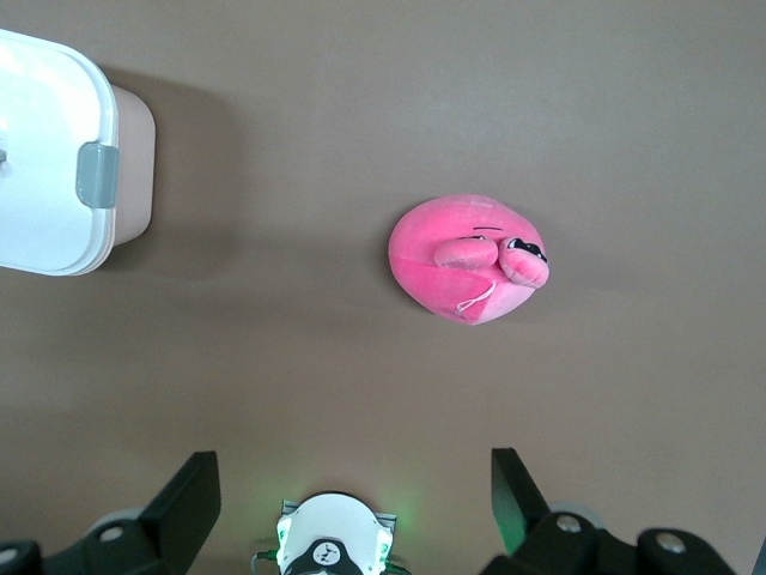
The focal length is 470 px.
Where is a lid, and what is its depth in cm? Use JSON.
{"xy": [60, 156], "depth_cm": 47.0}
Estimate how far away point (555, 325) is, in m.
0.652
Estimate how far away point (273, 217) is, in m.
0.633
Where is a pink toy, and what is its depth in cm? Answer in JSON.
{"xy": [467, 256], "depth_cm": 44.3}
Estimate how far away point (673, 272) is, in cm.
62.5
